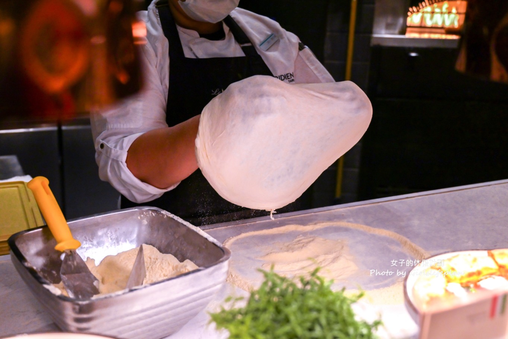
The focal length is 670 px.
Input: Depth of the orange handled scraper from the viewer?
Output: It's 43.8 inches away.
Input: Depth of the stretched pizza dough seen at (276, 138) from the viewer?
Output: It's 46.4 inches away.
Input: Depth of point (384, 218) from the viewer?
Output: It's 61.3 inches away.
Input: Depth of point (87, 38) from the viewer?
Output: It's 32.8 inches away.
